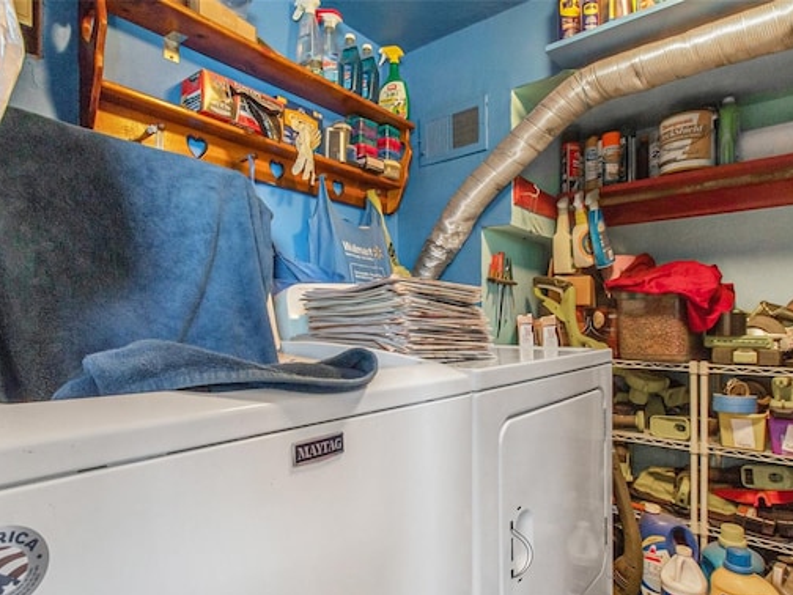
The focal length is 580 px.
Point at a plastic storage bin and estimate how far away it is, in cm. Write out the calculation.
Location: (655, 328)
Edge pixels: (617, 309), (705, 354)
Span in the image = √((705 - 617)² + (354 - 309)²) = 99 px
Physical span ≈ 29.2 cm
Depth = focal length · physical span / span in the image = 580 · 29.2 / 99 = 171.1 cm
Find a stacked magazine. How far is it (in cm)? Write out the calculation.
Location: (403, 318)
Edge pixels: (306, 307), (488, 326)
Span in the image = √((488 - 306)² + (326 - 307)²) = 183 px
Physical span ≈ 32.0 cm
Depth = focal length · physical span / span in the image = 580 · 32.0 / 183 = 101.4 cm
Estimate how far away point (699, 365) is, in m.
1.67
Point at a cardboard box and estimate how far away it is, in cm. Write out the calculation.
Location: (233, 103)
Edge pixels: (180, 84), (282, 123)
Span in the image = √((282 - 180)² + (123 - 84)²) = 109 px
Physical span ≈ 25.1 cm
Depth = focal length · physical span / span in the image = 580 · 25.1 / 109 = 133.6 cm
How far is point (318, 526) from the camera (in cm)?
66.6
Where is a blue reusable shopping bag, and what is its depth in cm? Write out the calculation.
Location: (348, 241)
Edge pixels: (315, 210), (387, 276)
Span in the image = √((387 - 315)² + (276 - 210)²) = 98 px
Physical span ≈ 26.3 cm
Depth = focal length · physical span / span in the image = 580 · 26.3 / 98 = 155.7 cm
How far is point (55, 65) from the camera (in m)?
1.18
